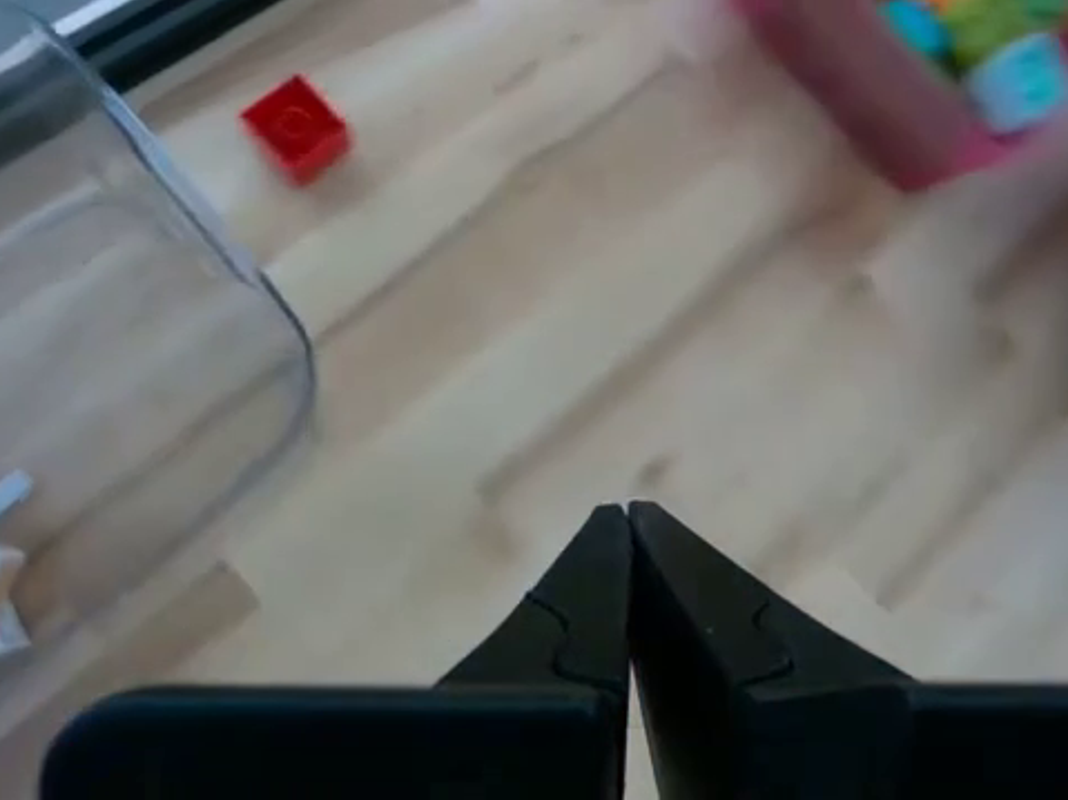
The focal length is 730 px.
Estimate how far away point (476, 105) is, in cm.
34.2
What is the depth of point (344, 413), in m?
0.309
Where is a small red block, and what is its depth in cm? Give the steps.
Position in the image: (295, 123)
Opposite edges: (268, 153), (328, 107)
Size in pixels = sqrt((328 - 268)^2 + (153 - 107)^2) = 76 px
True size: about 3.2 cm
Distance = focal length * true size / size in pixels = 730 * 3.2 / 76 = 30.7 cm
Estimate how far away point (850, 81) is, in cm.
35.3
